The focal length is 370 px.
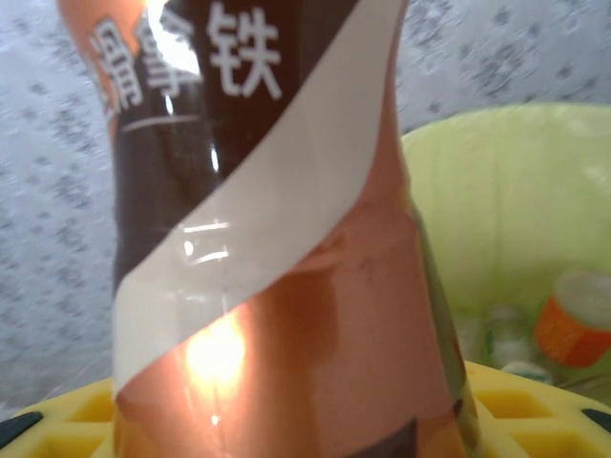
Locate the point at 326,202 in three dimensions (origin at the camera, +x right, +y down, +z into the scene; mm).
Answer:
(3, -4, 59)

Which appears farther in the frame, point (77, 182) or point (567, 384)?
point (77, 182)

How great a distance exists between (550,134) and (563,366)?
222 millimetres

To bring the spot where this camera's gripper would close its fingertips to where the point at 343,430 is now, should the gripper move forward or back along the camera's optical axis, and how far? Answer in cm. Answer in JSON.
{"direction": "back", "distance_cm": 4.1}

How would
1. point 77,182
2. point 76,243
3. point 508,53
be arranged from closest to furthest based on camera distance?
point 508,53 → point 77,182 → point 76,243

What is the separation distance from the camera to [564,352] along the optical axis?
334 millimetres

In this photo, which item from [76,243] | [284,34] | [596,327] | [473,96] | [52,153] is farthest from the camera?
[76,243]

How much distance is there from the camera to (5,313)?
0.60 metres

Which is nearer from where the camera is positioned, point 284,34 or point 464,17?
point 284,34

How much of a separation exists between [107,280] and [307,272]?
0.57m

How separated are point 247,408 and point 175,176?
0.117ft

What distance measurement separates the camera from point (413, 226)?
0.07 metres

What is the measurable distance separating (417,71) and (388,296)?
0.32 meters

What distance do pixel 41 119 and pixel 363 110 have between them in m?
0.41

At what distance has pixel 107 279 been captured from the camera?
0.54 m

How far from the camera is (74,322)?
61.8 cm

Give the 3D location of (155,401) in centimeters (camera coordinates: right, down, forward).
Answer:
(-2.2, 2.5, 5.3)

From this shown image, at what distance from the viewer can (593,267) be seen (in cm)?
32.2

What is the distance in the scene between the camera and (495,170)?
0.32 m

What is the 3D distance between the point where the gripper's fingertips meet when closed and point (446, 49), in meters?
0.32

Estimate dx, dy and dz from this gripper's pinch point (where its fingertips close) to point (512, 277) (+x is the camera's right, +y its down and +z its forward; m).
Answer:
(0.212, 0.014, 0.291)

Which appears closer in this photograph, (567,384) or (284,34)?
(284,34)

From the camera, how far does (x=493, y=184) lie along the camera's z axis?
12.78 inches

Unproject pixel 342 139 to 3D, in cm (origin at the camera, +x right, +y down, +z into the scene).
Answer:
(0.6, -1.5, 6.2)

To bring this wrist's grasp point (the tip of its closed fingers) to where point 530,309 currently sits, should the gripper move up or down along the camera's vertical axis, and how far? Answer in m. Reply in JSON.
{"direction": "down", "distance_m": 0.053}

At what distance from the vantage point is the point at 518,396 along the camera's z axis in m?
0.07

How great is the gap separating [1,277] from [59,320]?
0.12m
